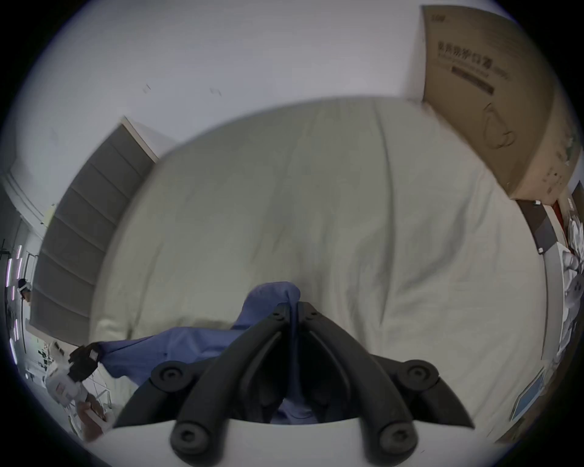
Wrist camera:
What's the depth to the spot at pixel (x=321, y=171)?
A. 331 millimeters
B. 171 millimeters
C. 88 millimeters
A.
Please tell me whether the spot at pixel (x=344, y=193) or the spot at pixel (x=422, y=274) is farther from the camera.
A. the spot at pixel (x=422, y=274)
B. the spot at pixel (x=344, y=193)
B.
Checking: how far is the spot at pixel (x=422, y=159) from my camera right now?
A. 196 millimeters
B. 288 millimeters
B.
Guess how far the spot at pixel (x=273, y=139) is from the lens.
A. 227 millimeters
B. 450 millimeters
B.
